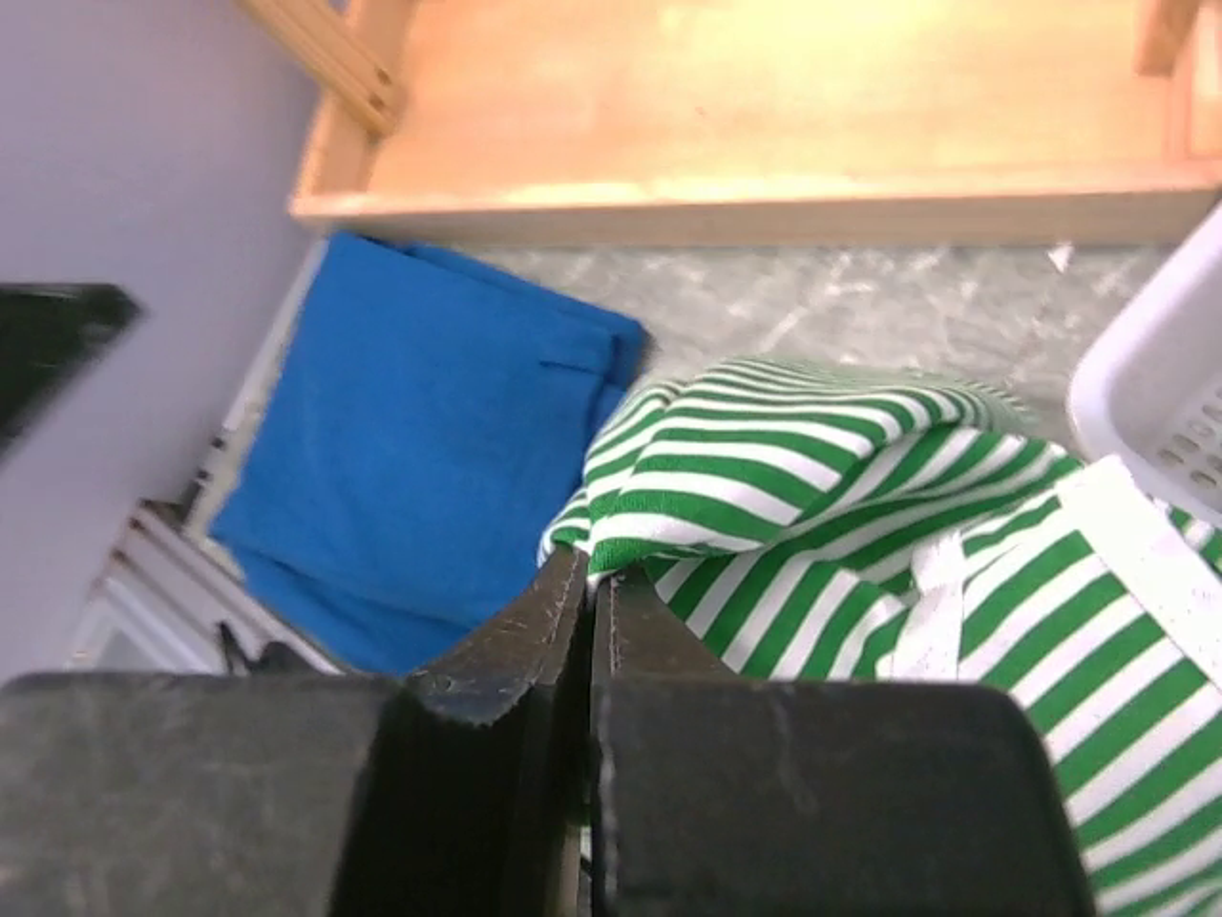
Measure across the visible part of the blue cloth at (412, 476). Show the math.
Physical size ≈ 27.9 cm
Edge pixels: (339, 656), (496, 270)
Apparent size = √((496 − 339)² + (656 − 270)²) = 417 px
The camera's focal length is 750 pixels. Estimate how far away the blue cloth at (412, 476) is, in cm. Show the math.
Depth = focal length × physical size / apparent size = 750 × 27.9 / 417 = 50.2 cm
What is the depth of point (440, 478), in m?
0.481
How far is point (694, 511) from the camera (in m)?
0.129
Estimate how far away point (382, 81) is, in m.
0.584
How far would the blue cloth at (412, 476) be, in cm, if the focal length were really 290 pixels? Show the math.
Depth = focal length × physical size / apparent size = 290 × 27.9 / 417 = 19.4 cm
